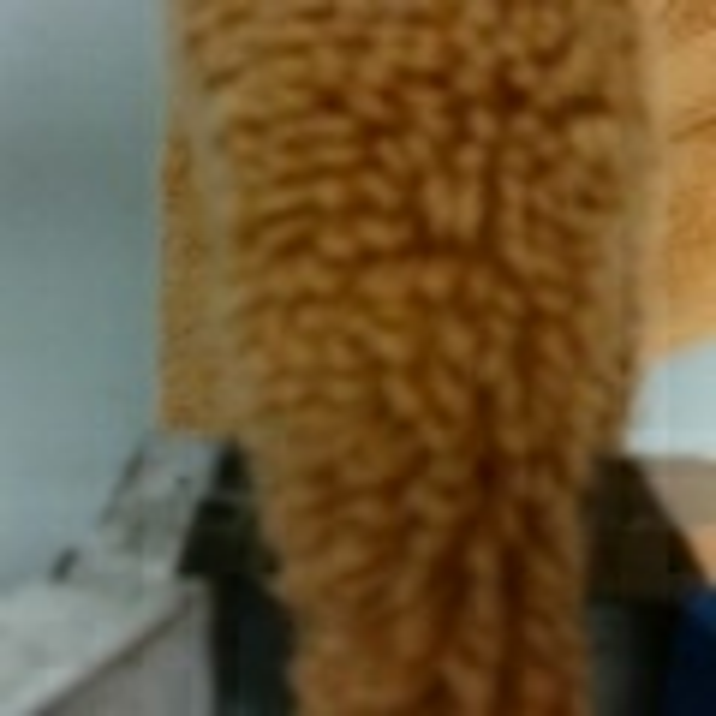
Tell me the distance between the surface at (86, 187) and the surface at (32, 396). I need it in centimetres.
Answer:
About 4.9 cm
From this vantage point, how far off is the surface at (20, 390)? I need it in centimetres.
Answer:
About 19.1 cm
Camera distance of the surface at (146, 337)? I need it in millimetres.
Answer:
About 190 mm
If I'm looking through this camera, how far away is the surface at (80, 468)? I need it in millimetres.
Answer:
About 203 mm
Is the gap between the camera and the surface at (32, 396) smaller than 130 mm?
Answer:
No
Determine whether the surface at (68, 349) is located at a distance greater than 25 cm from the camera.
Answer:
No
